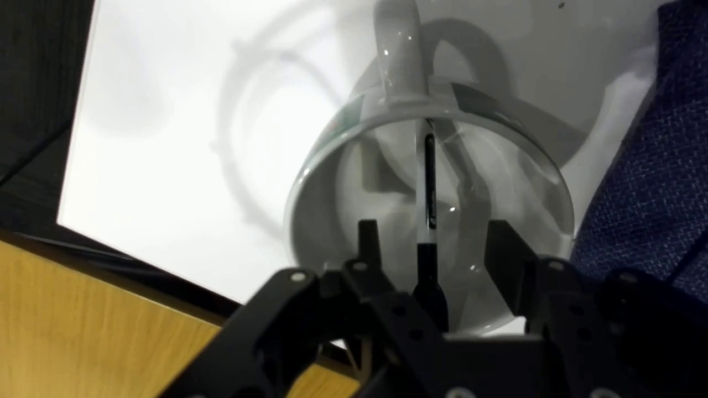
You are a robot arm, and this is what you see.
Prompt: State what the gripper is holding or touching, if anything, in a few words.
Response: Nothing clearly held; its jaws are open

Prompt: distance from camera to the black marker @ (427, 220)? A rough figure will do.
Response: 18cm

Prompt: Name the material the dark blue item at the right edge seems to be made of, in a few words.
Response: Woven fabric

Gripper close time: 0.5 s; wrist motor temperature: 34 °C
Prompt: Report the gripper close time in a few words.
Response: 0.5 s

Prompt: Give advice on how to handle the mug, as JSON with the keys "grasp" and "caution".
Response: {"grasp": "Hold it gently by its handle or rim", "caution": "Avoid knocking it, as it may chip or break, and keep it level so the item inside stays in"}

